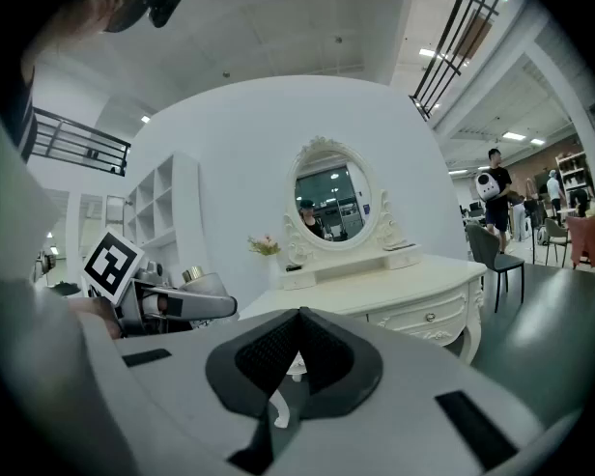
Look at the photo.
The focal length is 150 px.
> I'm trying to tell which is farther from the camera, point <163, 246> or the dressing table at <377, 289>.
point <163, 246>
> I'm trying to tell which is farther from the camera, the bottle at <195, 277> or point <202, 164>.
point <202, 164>
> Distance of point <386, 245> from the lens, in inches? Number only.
28.6
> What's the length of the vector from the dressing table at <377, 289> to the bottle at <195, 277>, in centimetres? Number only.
54.6
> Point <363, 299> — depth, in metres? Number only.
0.433
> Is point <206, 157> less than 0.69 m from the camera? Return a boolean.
False
